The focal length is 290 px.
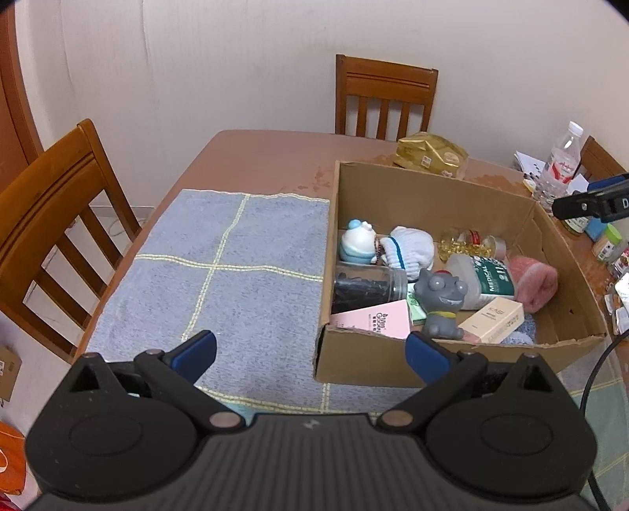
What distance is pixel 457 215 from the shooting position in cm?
34.9

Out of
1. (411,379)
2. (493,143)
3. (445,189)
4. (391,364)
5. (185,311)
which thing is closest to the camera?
(391,364)

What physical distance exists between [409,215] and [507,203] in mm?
141

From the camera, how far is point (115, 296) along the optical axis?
29.5 cm

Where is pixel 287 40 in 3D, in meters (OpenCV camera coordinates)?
(-0.088, -0.811, 0.831)

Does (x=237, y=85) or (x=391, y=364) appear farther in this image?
(x=237, y=85)

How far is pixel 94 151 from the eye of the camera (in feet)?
1.448

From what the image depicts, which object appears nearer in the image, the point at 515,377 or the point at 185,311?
the point at 515,377

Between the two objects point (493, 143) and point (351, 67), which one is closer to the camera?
point (351, 67)

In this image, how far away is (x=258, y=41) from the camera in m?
0.832

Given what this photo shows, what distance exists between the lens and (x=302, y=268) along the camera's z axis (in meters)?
0.344

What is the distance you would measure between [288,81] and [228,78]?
0.242 meters

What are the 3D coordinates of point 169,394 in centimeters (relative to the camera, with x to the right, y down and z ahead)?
(-3.9, 3.6, 6.9)

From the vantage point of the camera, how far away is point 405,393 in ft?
0.816

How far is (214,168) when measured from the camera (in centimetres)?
49.8

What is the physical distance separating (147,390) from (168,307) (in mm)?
238

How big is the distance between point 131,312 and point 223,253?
0.137 meters

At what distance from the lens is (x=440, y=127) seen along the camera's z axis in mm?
1032

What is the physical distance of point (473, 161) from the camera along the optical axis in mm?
599

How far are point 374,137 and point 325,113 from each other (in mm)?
215

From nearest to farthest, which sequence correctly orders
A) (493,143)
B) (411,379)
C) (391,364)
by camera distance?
(391,364) → (411,379) → (493,143)

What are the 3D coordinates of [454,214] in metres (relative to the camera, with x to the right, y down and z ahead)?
(0.188, -0.065, 0.348)

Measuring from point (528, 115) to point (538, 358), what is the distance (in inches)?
54.02
